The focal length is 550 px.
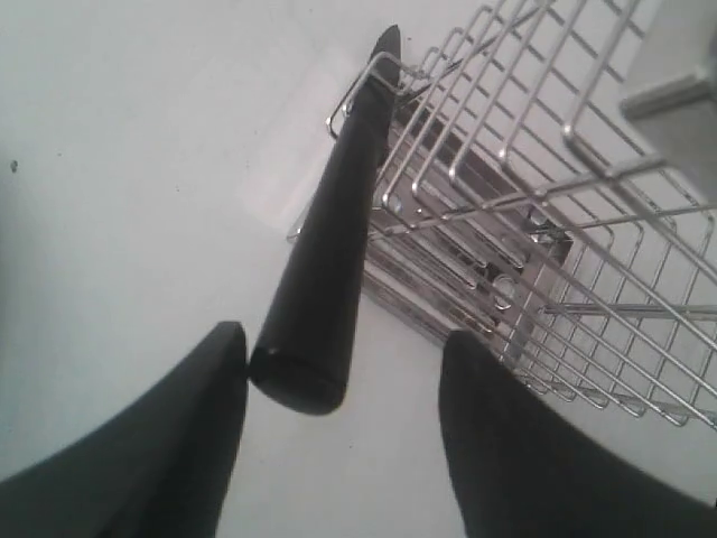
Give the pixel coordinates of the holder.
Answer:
(539, 223)

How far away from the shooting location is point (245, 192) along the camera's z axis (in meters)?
0.250

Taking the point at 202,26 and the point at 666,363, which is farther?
the point at 666,363

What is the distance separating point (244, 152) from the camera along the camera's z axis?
0.824 ft

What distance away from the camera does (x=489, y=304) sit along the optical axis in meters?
0.296

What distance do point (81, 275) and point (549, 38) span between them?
292mm

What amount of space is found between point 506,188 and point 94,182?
0.686 feet

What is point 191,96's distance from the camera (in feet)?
0.799

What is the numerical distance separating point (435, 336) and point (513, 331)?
0.146 feet

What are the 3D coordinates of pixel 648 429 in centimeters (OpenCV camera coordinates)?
(17.7, 11.2, 33.9)

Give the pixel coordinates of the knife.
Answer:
(325,281)

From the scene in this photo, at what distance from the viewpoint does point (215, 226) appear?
243 mm

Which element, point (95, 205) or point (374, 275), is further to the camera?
point (374, 275)

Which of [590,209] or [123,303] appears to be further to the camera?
[590,209]

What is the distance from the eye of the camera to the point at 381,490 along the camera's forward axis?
0.862ft

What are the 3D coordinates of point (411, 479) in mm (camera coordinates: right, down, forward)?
(26, 113, 269)

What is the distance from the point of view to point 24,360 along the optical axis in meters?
0.211

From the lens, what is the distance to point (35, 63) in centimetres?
22.1

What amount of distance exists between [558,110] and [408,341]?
17.6 centimetres
